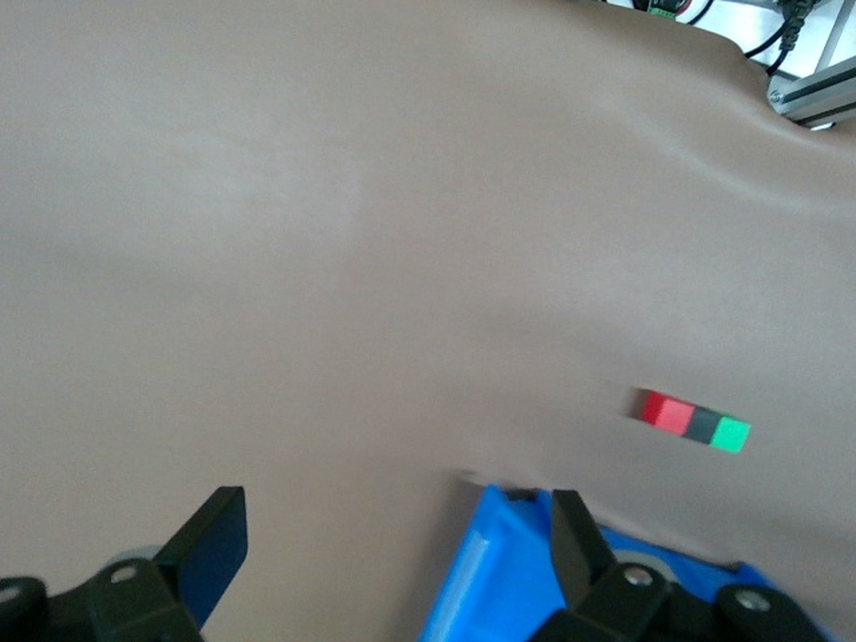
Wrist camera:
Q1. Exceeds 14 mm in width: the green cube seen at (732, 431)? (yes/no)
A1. yes

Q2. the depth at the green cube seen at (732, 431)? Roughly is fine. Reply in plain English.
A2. The depth is 548 mm.

